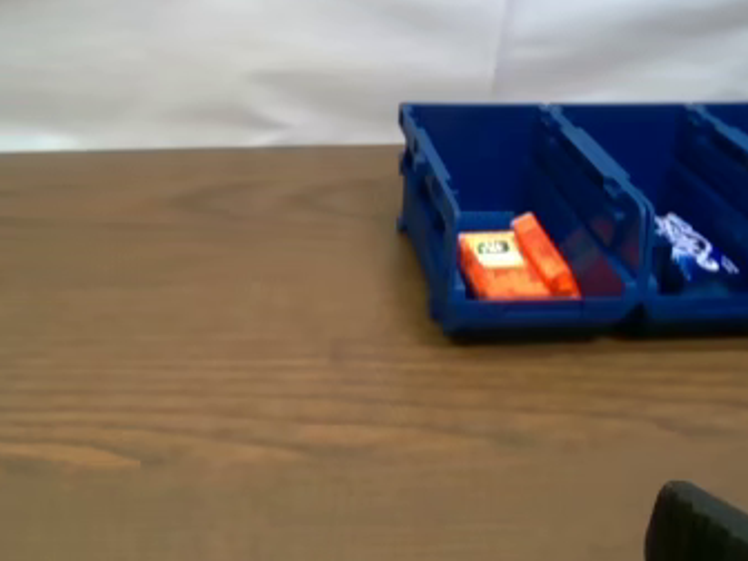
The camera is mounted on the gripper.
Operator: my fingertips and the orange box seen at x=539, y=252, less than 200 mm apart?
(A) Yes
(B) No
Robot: (B) No
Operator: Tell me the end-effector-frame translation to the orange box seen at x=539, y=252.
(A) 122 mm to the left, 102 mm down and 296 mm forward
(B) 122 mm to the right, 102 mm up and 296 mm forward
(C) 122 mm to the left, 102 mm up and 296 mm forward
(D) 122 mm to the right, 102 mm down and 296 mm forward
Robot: (D) 122 mm to the right, 102 mm down and 296 mm forward
